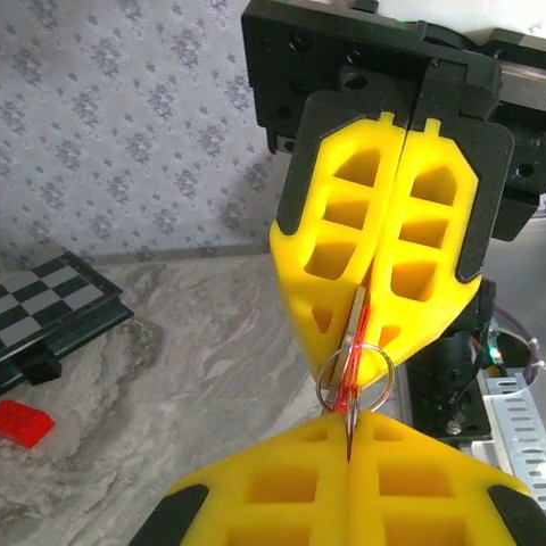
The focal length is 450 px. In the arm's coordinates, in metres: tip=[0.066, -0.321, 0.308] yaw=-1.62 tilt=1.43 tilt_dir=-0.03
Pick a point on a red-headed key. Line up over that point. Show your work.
Red-headed key: at (358, 352)
Going straight down, the gripper lands: below the picture
Offset right in the picture ~ 0.003 m
Offset up in the picture ~ 0.013 m
Picture right, in the arm's axes = (cos(yaw), sin(yaw)) = (cos(-1.62), sin(-1.62)) = (-0.049, -0.999)
Picture up, in the arm's axes = (-sin(yaw), cos(yaw)) = (0.999, -0.049)
Move = offset right * picture right + offset up * picture up = 0.003 * (-0.049, -0.999) + 0.013 * (0.999, -0.049) = (0.013, -0.004) m
Target = tip + move = (0.066, -0.321) + (0.013, -0.004) = (0.079, -0.325) m
Length of the move = sqrt(0.013**2 + (-0.004)**2) = 0.014 m
Lined up to begin with (within 0.02 m)? 0.014 < 0.02, so yes
